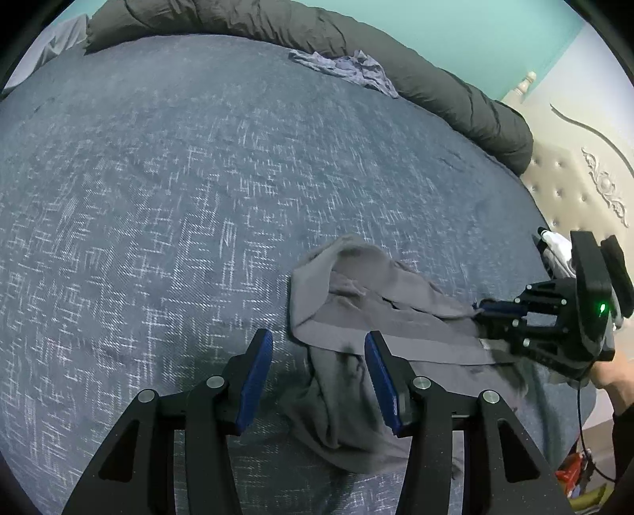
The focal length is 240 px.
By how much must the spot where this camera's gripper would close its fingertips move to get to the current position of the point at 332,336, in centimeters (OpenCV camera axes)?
(1.0, 0.9, 2.7)

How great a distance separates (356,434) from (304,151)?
0.26m

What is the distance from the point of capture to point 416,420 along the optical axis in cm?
6.1

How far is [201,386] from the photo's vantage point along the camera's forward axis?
0.07 m

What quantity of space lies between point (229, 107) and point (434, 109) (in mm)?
740

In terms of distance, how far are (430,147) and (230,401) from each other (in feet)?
1.89

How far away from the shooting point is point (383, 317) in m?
0.18

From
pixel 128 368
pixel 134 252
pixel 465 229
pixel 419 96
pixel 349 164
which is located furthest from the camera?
pixel 419 96

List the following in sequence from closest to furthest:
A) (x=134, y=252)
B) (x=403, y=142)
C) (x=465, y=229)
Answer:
(x=134, y=252), (x=465, y=229), (x=403, y=142)

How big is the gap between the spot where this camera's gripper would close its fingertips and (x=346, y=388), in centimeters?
4.6

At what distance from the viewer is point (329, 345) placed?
15.4 centimetres

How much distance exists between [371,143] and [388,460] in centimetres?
37.9

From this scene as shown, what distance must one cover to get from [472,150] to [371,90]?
0.43 meters

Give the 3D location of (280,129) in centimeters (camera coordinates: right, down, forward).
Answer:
(-4.4, -16.4, 24.9)

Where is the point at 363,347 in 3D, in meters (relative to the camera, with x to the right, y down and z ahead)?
(0.031, 0.054, 0.161)

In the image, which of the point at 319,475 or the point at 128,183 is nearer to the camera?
the point at 319,475

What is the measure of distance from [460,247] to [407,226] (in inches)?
4.14

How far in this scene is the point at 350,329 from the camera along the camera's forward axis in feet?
0.54

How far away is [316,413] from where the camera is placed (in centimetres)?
12.9

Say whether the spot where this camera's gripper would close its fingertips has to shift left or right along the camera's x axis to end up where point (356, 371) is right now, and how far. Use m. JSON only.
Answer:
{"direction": "right", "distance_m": 0.025}

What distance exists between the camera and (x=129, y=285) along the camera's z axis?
0.12 metres

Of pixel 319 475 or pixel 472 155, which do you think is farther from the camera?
pixel 472 155

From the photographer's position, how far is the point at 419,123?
1.714 ft

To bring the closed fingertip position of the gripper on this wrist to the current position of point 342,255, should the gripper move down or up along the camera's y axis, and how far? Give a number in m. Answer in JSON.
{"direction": "up", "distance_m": 0.045}

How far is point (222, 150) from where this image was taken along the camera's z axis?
0.648ft

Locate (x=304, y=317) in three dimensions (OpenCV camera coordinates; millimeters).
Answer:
(-8, 30, 154)

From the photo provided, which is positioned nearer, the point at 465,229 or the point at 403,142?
the point at 465,229
